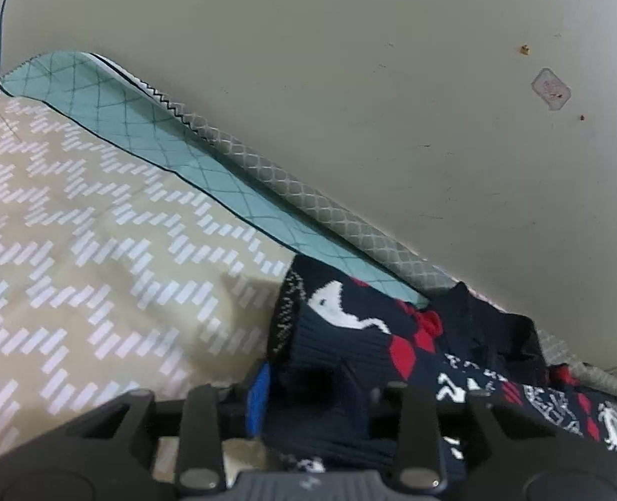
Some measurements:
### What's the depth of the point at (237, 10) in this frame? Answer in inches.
About 10.3 in.

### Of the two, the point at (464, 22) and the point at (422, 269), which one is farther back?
The point at (422, 269).

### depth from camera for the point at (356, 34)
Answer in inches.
About 10.4 in.

